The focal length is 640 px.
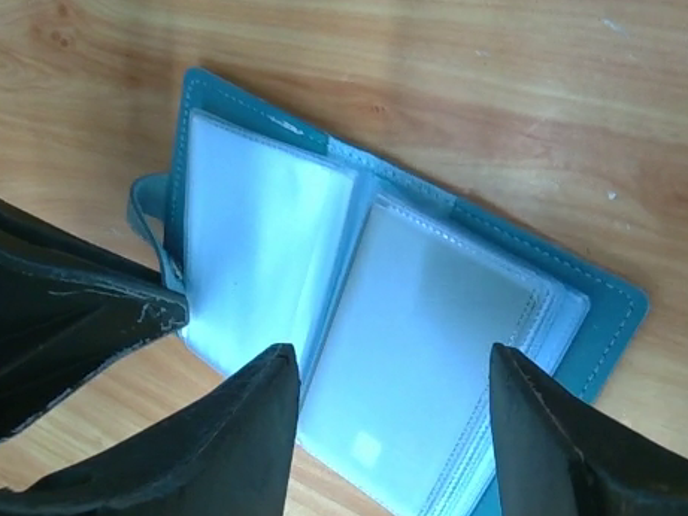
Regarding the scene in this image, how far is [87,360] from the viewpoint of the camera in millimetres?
213

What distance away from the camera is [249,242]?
21.1 centimetres

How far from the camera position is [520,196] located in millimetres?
170

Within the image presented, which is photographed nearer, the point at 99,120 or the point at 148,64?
the point at 148,64

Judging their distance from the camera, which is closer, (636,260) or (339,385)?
(636,260)

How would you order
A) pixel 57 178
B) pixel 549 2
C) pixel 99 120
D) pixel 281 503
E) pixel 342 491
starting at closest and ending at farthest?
pixel 281 503 → pixel 549 2 → pixel 342 491 → pixel 99 120 → pixel 57 178

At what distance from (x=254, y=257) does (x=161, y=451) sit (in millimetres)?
127

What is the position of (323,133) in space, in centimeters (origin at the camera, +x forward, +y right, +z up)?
(19.6, -0.6, 3.7)

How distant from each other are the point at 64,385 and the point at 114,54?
120mm

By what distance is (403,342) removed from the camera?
186mm

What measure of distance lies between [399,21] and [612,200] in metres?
0.076

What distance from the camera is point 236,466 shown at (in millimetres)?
95

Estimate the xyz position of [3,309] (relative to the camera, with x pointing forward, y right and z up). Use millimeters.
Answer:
(186, -95, -15)

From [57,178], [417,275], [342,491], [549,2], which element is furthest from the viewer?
[57,178]

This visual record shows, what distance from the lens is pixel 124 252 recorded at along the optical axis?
26.7cm

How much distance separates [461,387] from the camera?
178 millimetres

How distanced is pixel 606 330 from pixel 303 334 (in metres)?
0.094

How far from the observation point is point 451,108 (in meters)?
0.176

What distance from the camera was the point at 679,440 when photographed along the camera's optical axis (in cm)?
16.0

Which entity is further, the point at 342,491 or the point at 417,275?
the point at 342,491

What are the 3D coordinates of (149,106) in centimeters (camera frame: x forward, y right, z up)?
(23.9, -6.9, 5.5)

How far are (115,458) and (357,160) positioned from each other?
0.123 metres

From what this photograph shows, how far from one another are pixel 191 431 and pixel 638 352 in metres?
0.120
